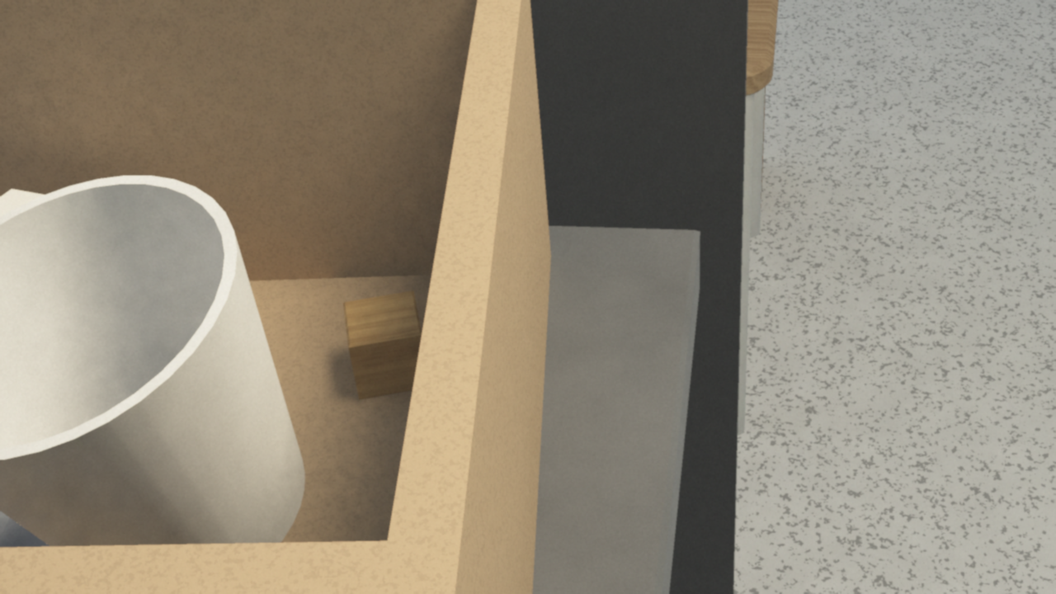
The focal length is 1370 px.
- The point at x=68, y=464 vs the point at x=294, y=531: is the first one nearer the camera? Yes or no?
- yes
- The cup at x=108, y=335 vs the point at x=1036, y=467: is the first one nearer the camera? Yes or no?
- yes
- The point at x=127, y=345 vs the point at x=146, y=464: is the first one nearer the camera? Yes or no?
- no
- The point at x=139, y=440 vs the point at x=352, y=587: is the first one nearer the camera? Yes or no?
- no
